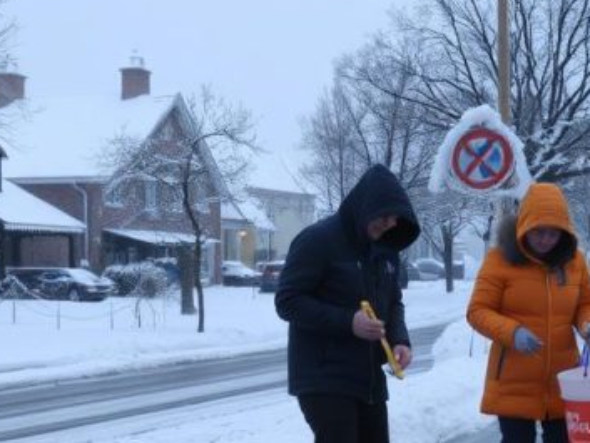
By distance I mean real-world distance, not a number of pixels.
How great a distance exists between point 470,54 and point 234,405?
1168 inches

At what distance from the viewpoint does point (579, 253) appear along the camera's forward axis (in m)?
6.71

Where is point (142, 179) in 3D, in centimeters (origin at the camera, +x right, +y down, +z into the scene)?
(-534, -145, 5014)

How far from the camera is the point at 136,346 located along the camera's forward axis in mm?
28486

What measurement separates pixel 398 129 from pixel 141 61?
15.4m

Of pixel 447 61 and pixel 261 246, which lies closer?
pixel 447 61

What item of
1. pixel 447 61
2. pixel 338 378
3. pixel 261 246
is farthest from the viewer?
pixel 261 246

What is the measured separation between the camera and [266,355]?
27.1 m

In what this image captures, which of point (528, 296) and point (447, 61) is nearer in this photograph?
point (528, 296)

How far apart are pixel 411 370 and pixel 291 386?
14.1 metres

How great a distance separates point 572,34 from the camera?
44.5 m

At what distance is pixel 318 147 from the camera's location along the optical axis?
6619 cm

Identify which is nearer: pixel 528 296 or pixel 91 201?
pixel 528 296

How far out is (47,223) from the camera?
4965cm

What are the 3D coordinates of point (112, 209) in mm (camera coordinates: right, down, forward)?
(-7518, -458, 58896)

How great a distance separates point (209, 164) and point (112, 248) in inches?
490

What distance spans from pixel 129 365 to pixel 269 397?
25.7 ft

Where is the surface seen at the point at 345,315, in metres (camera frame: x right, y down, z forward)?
(0.22, 0.41, 6.14)

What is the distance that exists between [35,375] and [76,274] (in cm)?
2848

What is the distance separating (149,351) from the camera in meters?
28.0

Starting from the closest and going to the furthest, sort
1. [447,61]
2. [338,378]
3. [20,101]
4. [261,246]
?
1. [338,378]
2. [447,61]
3. [20,101]
4. [261,246]

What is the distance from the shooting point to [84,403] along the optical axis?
57.1ft

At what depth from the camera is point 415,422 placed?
11899mm
